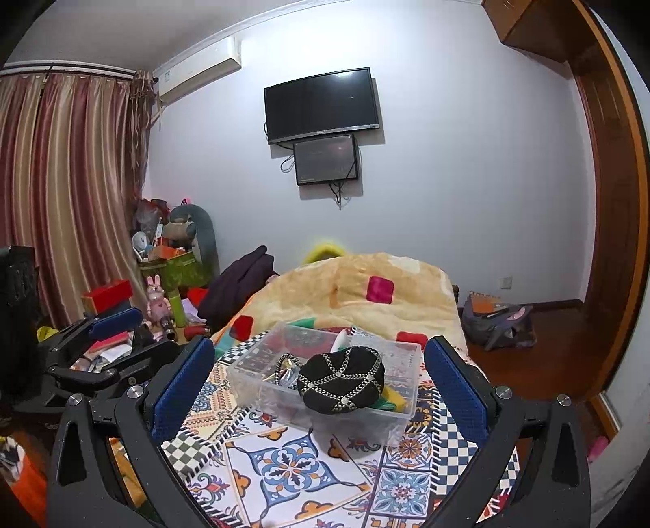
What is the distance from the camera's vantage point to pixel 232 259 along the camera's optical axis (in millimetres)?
1905

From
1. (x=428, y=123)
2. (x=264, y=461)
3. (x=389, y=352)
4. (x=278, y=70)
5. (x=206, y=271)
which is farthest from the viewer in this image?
(x=206, y=271)

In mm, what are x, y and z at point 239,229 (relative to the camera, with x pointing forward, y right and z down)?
(1810, -591, -300)

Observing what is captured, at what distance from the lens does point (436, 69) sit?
43.13 inches

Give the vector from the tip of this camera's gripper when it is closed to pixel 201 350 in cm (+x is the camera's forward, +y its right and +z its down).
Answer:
(-3.8, -4.9, -0.3)

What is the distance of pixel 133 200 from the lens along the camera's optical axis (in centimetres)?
172.1

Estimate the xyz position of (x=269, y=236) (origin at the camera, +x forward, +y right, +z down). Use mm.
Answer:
(1763, -344, -236)

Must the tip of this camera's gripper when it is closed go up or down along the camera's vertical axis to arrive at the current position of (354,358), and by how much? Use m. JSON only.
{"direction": "down", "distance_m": 0.077}

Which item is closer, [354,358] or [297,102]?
[354,358]

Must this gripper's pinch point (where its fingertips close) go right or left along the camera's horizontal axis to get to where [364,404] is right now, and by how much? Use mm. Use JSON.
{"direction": "right", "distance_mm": 49}

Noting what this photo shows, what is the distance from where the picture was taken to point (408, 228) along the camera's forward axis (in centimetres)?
149.4

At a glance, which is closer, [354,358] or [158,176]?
[354,358]

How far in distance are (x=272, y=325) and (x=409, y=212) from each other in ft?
3.69

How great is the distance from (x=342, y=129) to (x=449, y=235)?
36.68 inches

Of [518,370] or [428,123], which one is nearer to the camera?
[518,370]

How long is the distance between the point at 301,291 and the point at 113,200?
175.9 cm

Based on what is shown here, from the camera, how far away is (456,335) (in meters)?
0.61

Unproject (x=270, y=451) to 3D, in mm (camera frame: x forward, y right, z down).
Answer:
(260, -62, 236)

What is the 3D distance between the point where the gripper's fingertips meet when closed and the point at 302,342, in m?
0.34

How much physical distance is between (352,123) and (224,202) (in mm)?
1080

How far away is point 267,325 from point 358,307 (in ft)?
0.94

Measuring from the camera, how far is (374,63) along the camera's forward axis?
119.6 centimetres

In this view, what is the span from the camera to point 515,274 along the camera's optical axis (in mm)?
1357

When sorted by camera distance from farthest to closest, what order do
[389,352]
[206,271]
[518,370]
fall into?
[206,271] > [518,370] > [389,352]

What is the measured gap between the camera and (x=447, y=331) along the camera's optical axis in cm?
62.8

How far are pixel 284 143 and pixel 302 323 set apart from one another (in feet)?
4.26

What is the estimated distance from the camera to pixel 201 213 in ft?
5.79
